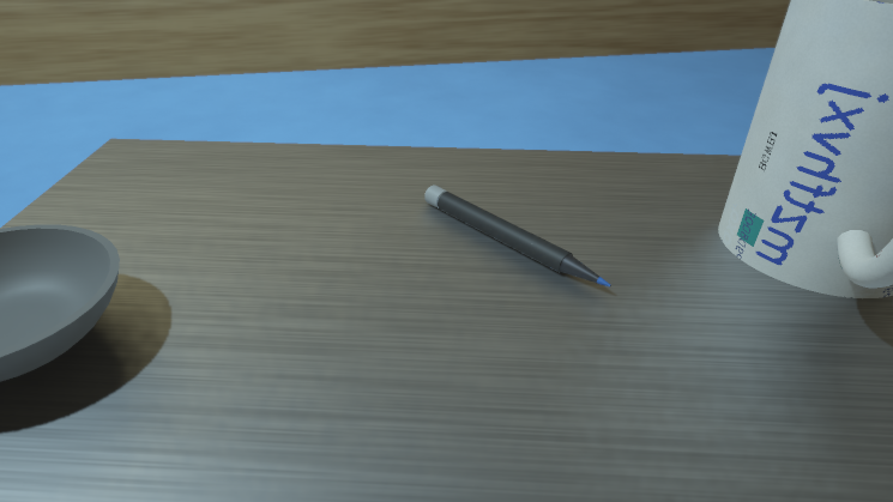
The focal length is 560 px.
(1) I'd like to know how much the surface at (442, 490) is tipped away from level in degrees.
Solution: 0
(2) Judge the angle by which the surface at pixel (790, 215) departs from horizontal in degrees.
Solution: 86
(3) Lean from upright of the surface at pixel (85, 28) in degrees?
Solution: 0
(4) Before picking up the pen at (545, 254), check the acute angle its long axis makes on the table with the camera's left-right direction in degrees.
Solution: 45
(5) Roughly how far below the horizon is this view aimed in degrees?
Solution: 33
